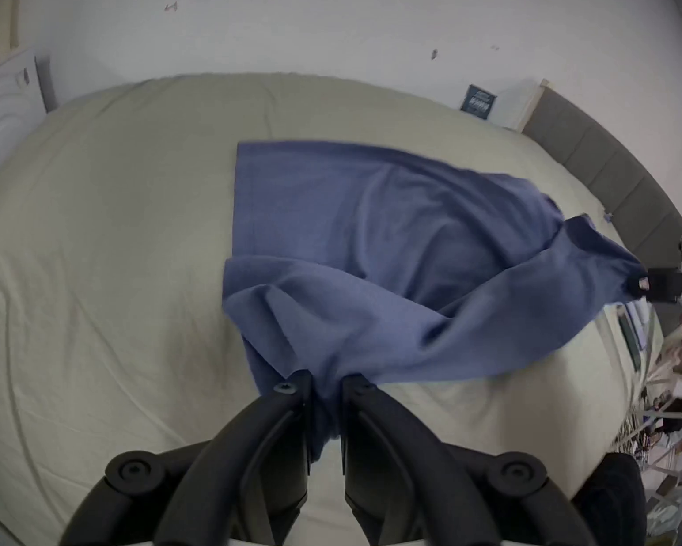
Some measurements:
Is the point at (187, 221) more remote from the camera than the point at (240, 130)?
no
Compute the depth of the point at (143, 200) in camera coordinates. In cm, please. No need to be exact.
26
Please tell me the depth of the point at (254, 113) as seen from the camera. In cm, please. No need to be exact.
46
